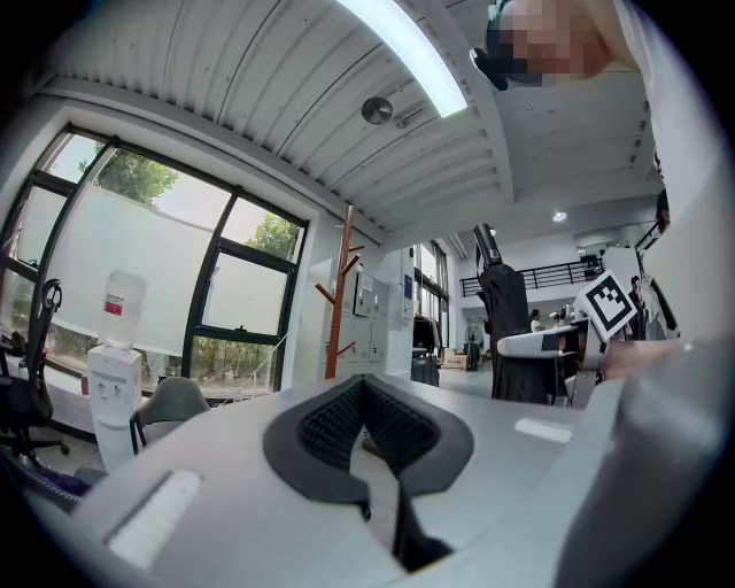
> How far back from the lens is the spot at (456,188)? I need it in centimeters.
Somewhere near 190.9 centimeters.
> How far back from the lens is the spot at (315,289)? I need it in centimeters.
Somewhere near 158.2 centimeters.
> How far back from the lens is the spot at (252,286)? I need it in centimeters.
Somewhere near 164.4 centimeters.
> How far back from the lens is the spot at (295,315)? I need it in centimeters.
Somewhere near 174.8 centimeters.
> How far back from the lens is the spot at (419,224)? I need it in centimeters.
Somewhere near 262.9 centimeters.
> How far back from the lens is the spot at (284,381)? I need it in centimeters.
Somewhere near 163.4 centimeters.
